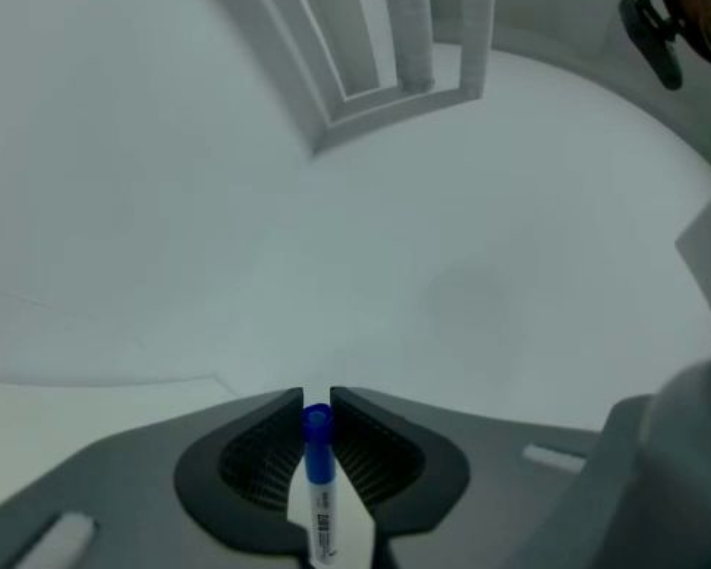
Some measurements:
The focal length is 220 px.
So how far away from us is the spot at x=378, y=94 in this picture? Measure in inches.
30.2in
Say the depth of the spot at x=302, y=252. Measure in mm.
627mm
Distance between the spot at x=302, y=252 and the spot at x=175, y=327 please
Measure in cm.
39.8cm
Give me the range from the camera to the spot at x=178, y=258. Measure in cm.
38.9cm
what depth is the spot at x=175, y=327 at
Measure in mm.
422mm
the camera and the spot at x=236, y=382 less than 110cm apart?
Yes
